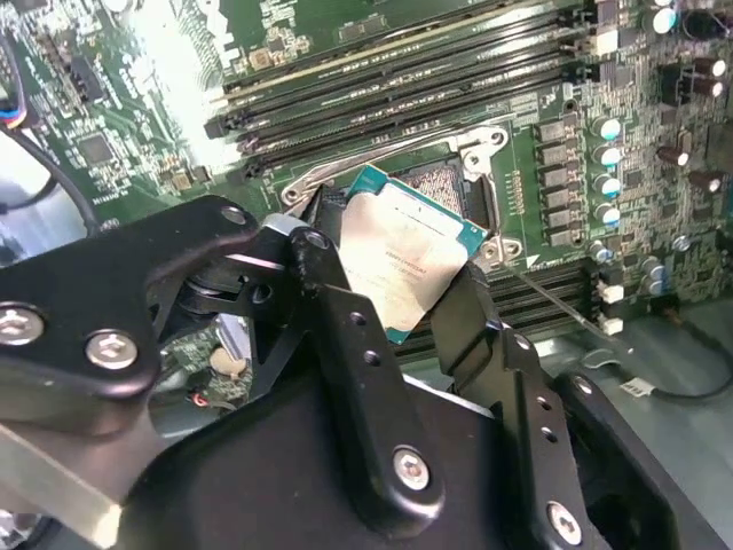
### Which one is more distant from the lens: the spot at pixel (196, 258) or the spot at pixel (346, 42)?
The spot at pixel (346, 42)

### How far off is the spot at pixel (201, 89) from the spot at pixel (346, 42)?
6.3 cm

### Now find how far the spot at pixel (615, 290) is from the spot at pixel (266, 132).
17.8 cm

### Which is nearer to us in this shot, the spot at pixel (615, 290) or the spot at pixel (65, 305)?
The spot at pixel (65, 305)

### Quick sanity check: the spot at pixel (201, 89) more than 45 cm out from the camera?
No

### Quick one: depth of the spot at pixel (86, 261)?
7.3 cm

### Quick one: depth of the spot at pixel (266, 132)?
19.1 cm

